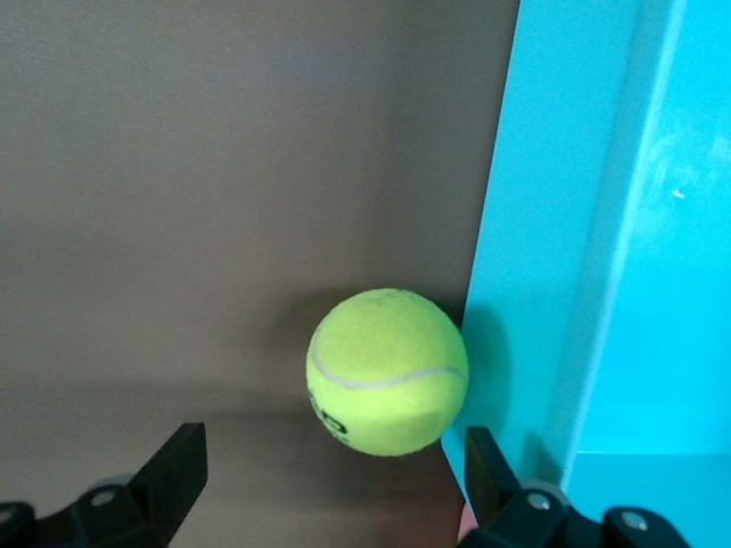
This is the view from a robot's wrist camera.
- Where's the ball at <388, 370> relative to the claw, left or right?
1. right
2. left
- 1
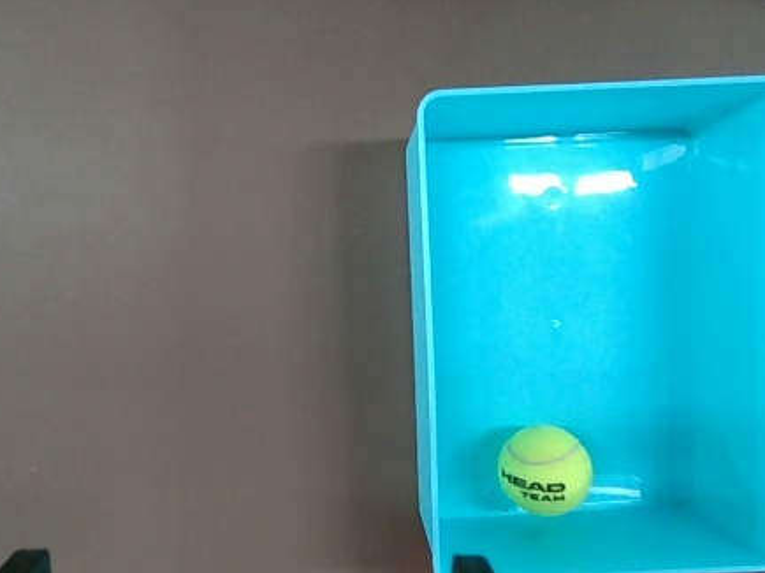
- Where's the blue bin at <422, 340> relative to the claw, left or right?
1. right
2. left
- 1
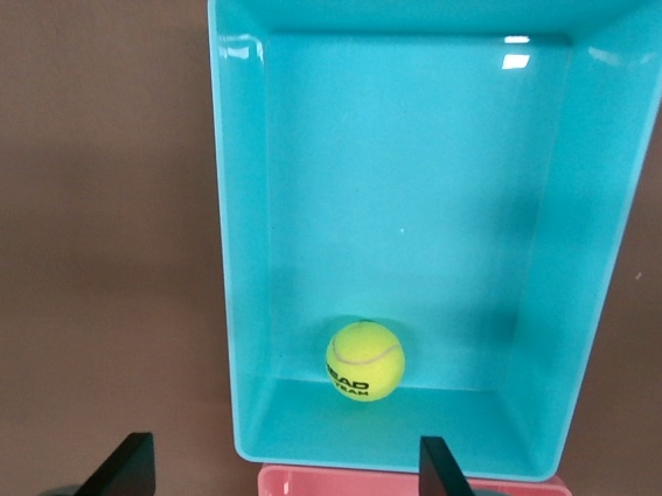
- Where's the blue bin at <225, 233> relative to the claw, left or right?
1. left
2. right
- 1
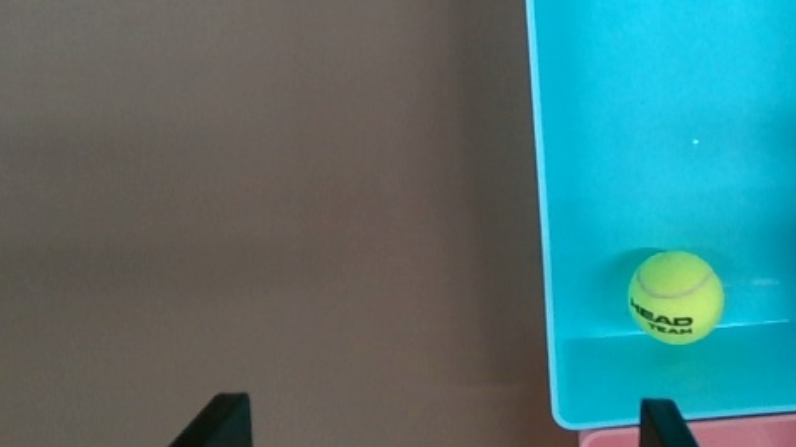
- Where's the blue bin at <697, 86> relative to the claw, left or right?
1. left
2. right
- 2
